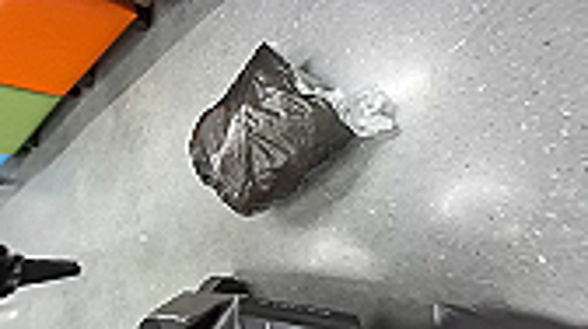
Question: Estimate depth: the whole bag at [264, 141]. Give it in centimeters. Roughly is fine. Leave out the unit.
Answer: 59

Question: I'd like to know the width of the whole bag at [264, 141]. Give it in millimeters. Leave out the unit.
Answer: 277

